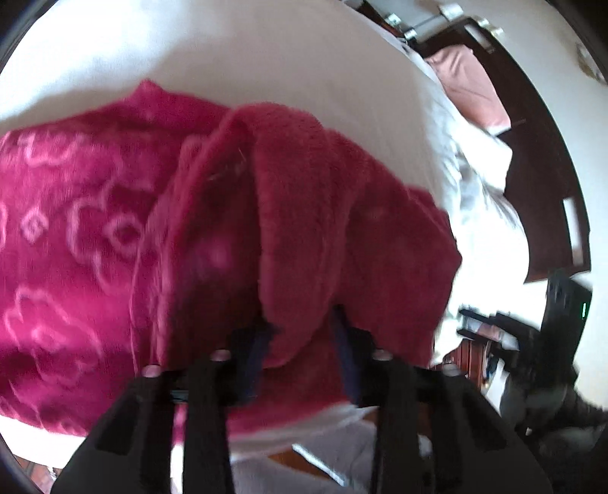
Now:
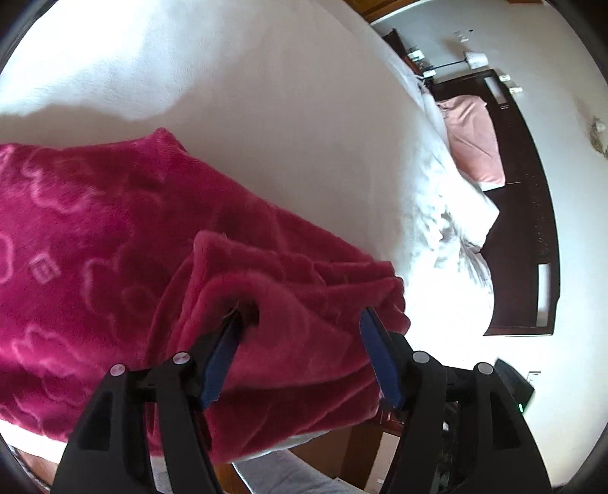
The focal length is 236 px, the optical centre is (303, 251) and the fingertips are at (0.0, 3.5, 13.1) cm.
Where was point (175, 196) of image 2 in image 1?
[163, 130]
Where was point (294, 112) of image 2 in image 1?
[276, 59]
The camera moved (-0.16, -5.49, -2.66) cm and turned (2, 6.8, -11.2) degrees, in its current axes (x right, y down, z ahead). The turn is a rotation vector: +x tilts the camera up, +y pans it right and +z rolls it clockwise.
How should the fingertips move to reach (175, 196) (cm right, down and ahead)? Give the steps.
In image 1: (163, 130)
Lens distortion: too large to triangulate
Estimated depth ≈ 13.4 cm
Right of the camera ≈ -8.3 cm
Down from the camera ≈ -3.5 cm
Offset = (right, down, depth) − fingertips = (-8.3, -3.5, 13.4) − (0.0, 3.5, 13.1) = (-8.3, -7.0, 0.3) cm
Is that point where the fingertips would close? no
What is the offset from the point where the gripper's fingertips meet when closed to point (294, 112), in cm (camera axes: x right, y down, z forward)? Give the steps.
In image 1: (276, 59)
Lens distortion: too large to triangulate
Estimated depth ≈ 22.7 cm
Right of the camera ≈ -1.0 cm
Down from the camera ≈ -15.2 cm
Offset = (right, down, depth) − fingertips = (-1.0, -15.2, 22.7) − (0.0, 3.5, 13.1) = (-1.0, -18.7, 9.6) cm
Is that point where the fingertips would close? no
